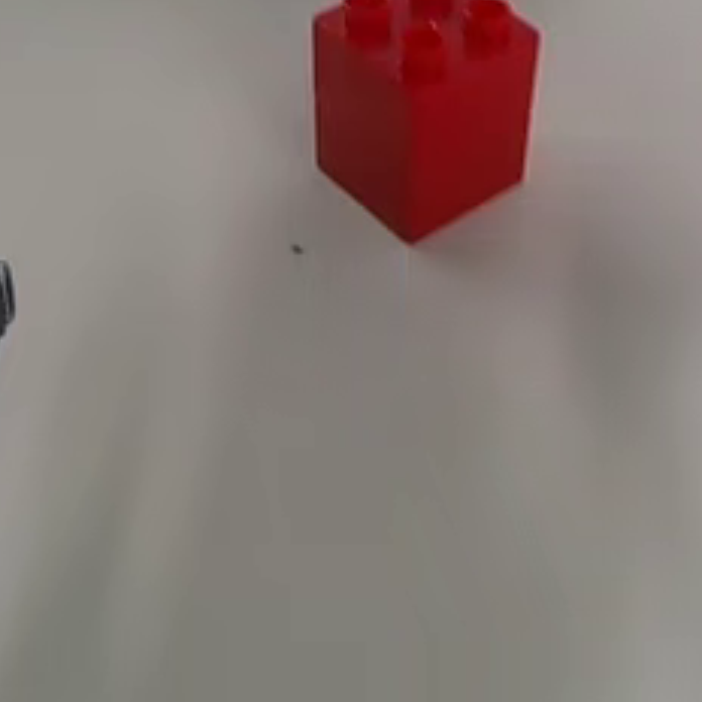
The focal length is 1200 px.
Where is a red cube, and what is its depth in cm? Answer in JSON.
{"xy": [425, 101], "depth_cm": 21.5}
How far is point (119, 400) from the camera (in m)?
0.211
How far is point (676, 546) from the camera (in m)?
0.185
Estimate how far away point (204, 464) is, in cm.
20.1
